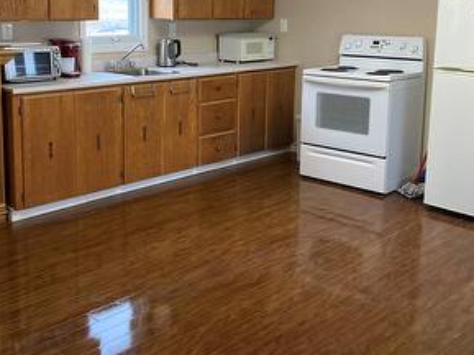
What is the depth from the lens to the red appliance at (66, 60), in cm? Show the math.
Edges: (66, 38), (66, 77)
Physical size parallel to the image plane ≈ 28.3 cm
Size in the image = 77 - 38 = 39 px
Focal length ≈ 620 px
Depth = focal length * physical size / size in the image = 620 * 28.3 / 39 = 449.9 cm
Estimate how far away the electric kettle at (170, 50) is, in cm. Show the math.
Edges: (168, 37), (168, 67)
Physical size parallel to the image plane ≈ 24.9 cm
Size in the image = 67 - 37 = 30 px
Depth = focal length * physical size / size in the image = 620 * 24.9 / 30 = 514.6 cm
